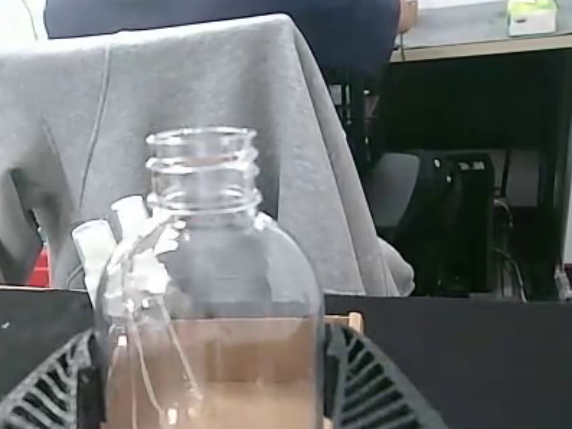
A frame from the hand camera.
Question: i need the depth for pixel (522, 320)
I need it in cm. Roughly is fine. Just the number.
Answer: 43

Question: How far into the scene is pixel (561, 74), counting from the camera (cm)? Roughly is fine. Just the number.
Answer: 128

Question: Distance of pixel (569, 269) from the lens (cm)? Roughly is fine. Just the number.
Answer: 142

